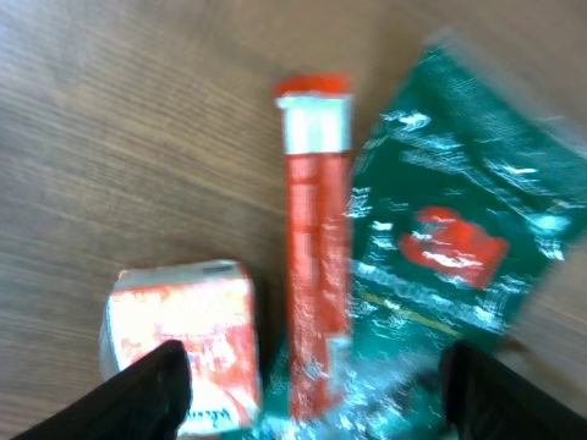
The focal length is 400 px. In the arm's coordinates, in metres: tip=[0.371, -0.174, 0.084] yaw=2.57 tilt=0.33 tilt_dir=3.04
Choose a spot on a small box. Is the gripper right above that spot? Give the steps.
Small box: pixel (180, 323)
Where the gripper would land: (258, 233)
Gap right in the image ≈ -0.036 m
Gap up in the image ≈ -0.025 m
Image right, in the arm's axes = (cos(yaw), sin(yaw)) = (cos(2.57), sin(2.57)) = (-0.841, 0.541)
Image up, in the arm's axes = (-sin(yaw), cos(yaw)) = (-0.541, -0.841)
Move = gap right × image right + gap up × image up = -0.036 × (-0.841, 0.541) + (-0.025) × (-0.541, -0.841) = (0.044, 0.002) m
New position = tip + move = (0.371, -0.174) + (0.044, 0.002) = (0.415, -0.172) m
Length of the move = √(0.044² + 0.002²) = 0.044 m
Lined up (within 0.02 m)? 0.044 ≥ 0.02, so no
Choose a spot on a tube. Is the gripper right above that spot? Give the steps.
Tube: pixel (314, 220)
Where the gripper would land: (258, 233)
Gap right in the image ≈ 0.020 m
Gap up in the image ≈ 0.012 m
Image right, in the arm's axes = (cos(yaw), sin(yaw)) = (cos(2.57), sin(2.57)) = (-0.841, 0.541)
Image up, in the arm's axes = (-sin(yaw), cos(yaw)) = (-0.541, -0.841)
Move = gap right × image right + gap up × image up = 0.020 × (-0.841, 0.541) + 0.012 × (-0.541, -0.841) = (-0.023, 0.001) m
New position = tip + move = (0.371, -0.174) + (-0.023, 0.001) = (0.348, -0.173) m
Length of the move = √((-0.023)² + 0.001²) = 0.023 m
Lined up (within 0.02 m)? 0.023 ≥ 0.02, so no
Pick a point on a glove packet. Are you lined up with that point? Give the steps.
Glove packet: pixel (479, 232)
Where the gripper would land: (258, 233)
Gap right in the image ≈ 0.105 m
Gap up in the image ≈ -0.003 m
Image right, in the arm's axes = (cos(yaw), sin(yaw)) = (cos(2.57), sin(2.57)) = (-0.841, 0.541)
Image up, in the arm's axes = (-sin(yaw), cos(yaw)) = (-0.541, -0.841)
Move = gap right × image right + gap up × image up = 0.105 × (-0.841, 0.541) + (-0.003) × (-0.541, -0.841) = (-0.087, 0.059) m
New position = tip + move = (0.371, -0.174) + (-0.087, 0.059) = (0.284, -0.115) m
Length of the move = √((-0.087)² + 0.059²) = 0.105 m
Lined up (within 0.02 m)? 0.105 ≥ 0.02, so no
